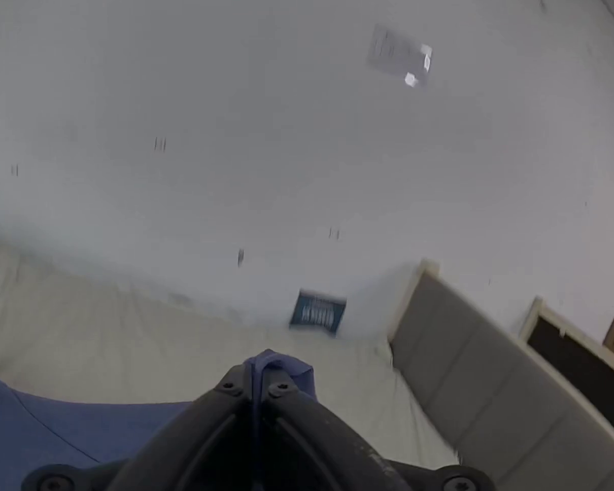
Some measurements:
farther object (the spot at 332,393 | the spot at 460,113): the spot at 460,113
camera-to-spot at 313,178 distance: 0.890m
the spot at 128,45 depth from viewpoint: 0.666m
d(the spot at 332,393, the spot at 349,132): 0.757m
